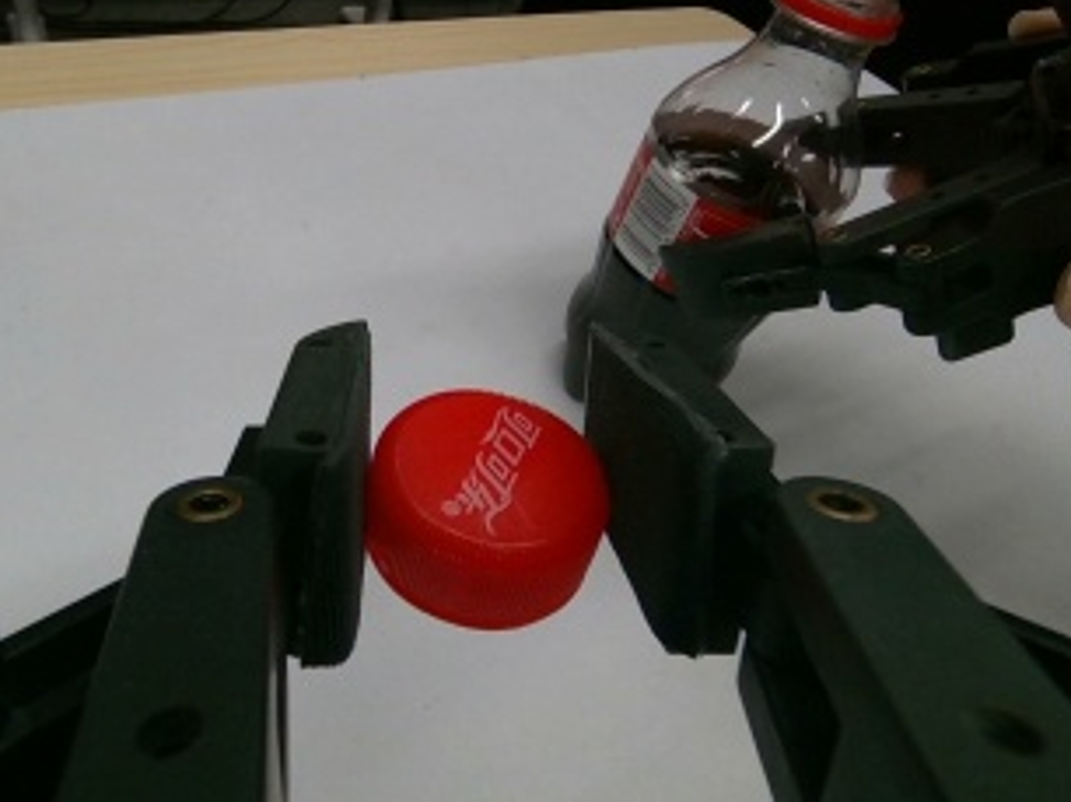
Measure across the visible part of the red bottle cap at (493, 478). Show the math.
True size ~ 3.0 cm
Opposite edges: (453, 620), (515, 401)
Apparent size = sqrt((515 - 453)**2 + (620 - 401)**2) = 228 px
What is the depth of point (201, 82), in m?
0.395
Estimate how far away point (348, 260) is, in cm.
31.1
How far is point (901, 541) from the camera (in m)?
0.067
